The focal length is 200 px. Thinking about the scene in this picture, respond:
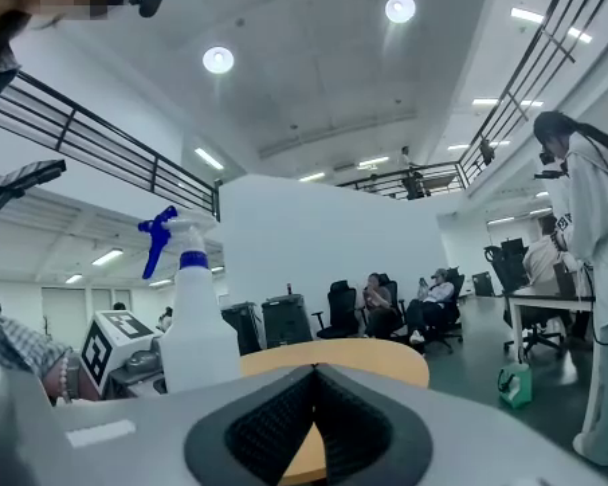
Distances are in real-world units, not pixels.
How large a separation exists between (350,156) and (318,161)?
3.352ft

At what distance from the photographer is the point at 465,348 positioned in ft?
5.311

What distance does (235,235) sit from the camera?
3458 mm

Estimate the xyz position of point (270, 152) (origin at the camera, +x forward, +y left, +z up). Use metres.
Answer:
(5.644, 0.969, 2.591)

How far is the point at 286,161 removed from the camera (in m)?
5.997

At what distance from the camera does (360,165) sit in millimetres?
6233

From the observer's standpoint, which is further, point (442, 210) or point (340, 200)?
point (442, 210)

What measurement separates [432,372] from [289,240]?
8.335ft

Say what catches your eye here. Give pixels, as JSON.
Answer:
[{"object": "bottle", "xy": [191, 318]}, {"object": "table", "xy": [348, 363]}]

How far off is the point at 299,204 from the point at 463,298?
4308mm

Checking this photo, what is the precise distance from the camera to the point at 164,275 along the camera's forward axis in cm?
529.6

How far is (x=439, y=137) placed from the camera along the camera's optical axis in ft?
14.447

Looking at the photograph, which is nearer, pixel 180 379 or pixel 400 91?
pixel 180 379

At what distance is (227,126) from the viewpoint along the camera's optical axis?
175.80 inches

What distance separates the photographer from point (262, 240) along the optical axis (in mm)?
3279

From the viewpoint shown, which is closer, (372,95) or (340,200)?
(340,200)

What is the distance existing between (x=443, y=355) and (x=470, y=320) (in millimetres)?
1379

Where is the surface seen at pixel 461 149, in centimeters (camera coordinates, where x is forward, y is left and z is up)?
(535.8, -503.0, 323.2)
